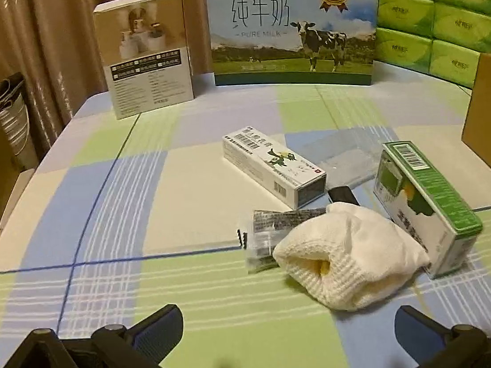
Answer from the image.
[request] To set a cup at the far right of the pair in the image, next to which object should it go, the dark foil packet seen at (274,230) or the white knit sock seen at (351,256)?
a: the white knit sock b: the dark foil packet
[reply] a
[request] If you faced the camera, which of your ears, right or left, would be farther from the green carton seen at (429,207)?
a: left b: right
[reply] b
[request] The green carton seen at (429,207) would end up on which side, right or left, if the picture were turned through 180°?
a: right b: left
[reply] b
